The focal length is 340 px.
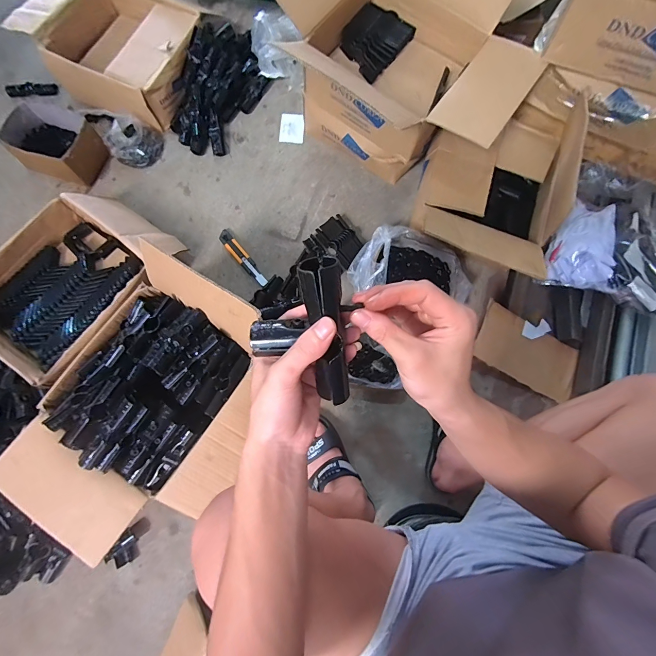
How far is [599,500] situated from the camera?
0.33 meters

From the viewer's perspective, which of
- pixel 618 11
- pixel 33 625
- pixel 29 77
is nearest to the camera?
pixel 618 11

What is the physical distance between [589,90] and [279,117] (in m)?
0.74

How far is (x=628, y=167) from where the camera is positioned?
82.2 cm

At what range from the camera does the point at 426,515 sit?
0.73m

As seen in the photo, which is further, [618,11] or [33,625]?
[33,625]

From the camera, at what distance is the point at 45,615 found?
66.9 centimetres

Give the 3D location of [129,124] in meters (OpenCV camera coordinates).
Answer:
(-0.528, -0.540, 0.894)

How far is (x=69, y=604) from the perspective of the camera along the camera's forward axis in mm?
674

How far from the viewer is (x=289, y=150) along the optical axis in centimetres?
93.9

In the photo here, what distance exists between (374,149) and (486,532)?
31.93 inches

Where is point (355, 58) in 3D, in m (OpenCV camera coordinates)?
(0.063, -0.628, 0.786)

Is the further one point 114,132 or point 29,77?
point 29,77

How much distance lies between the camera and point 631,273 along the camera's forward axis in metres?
0.73

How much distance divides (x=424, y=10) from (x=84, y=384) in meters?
1.07

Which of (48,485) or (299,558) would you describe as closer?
(299,558)

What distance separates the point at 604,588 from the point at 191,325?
63.8 cm

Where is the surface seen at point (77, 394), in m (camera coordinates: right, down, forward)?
(-0.469, 0.125, 0.630)

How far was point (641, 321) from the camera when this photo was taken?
0.77 meters

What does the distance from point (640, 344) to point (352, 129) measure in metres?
0.84

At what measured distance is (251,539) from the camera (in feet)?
0.91

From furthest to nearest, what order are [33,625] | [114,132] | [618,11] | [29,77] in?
[29,77]
[114,132]
[33,625]
[618,11]

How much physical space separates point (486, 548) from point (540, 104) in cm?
91.0
